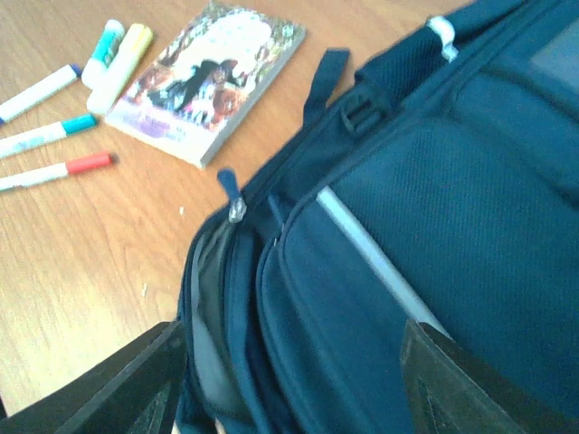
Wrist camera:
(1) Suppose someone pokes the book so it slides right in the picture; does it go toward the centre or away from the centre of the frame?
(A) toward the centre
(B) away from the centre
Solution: (A)
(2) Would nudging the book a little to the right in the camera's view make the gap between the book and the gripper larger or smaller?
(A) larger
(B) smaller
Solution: (B)
